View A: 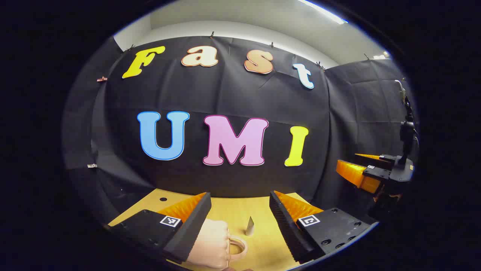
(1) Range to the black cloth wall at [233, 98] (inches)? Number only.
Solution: 25.1
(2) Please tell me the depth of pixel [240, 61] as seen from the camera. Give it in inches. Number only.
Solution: 25.2
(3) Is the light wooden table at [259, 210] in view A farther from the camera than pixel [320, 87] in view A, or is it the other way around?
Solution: pixel [320, 87] in view A
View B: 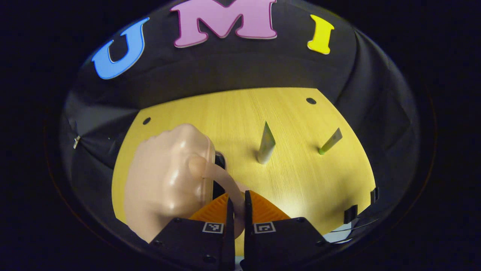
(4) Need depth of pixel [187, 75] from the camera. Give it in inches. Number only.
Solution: 16.2
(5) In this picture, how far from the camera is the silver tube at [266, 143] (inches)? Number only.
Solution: 10.5
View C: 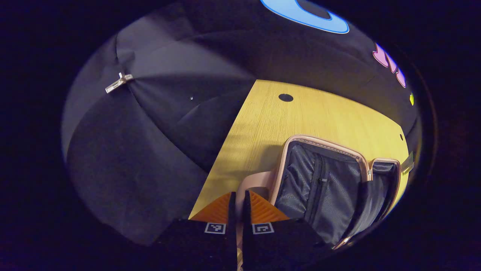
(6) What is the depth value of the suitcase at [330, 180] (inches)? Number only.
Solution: 7.0
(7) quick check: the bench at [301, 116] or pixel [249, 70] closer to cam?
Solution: bench at [301, 116]
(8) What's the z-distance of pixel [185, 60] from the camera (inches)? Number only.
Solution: 12.6
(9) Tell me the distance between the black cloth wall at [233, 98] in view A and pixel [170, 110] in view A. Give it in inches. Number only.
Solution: 14.4
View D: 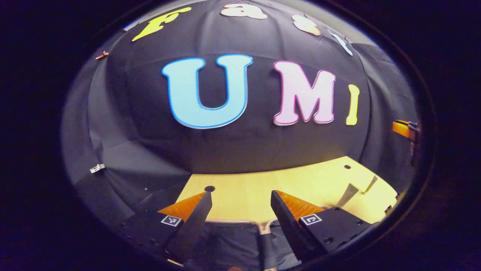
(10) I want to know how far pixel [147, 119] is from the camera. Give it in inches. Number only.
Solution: 16.4
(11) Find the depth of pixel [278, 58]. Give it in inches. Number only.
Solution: 14.4
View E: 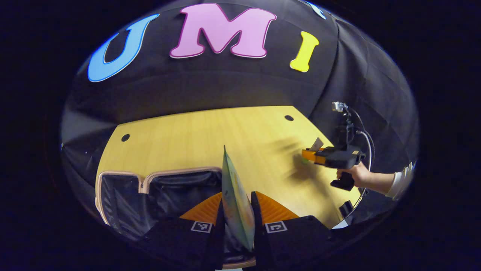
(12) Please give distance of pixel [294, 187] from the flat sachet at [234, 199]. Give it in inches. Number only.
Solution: 13.3
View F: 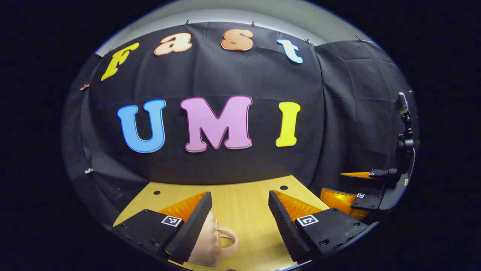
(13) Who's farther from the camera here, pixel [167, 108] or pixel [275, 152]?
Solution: pixel [275, 152]
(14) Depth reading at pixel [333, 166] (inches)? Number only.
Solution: 23.2
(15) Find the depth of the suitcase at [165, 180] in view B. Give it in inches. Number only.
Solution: 4.3
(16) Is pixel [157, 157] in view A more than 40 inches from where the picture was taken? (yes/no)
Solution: No
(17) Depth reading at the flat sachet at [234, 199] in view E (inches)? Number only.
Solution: 3.6
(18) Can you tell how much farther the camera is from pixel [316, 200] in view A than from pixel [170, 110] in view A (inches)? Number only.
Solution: 6.0
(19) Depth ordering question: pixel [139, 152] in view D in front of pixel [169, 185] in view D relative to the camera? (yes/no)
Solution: Yes
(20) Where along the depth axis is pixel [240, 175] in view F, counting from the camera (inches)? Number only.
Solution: 23.8
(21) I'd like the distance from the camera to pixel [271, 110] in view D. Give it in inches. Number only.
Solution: 17.9
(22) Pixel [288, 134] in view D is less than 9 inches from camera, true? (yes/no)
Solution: No
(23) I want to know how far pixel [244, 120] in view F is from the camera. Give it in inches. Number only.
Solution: 21.3
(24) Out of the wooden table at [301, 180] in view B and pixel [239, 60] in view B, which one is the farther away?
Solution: pixel [239, 60] in view B
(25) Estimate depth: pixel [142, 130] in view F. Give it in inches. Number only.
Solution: 18.1
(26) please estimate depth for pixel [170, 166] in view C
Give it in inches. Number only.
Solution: 14.9
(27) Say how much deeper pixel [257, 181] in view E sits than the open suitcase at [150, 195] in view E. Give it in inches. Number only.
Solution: 5.6
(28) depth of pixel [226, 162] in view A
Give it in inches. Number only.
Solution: 26.4
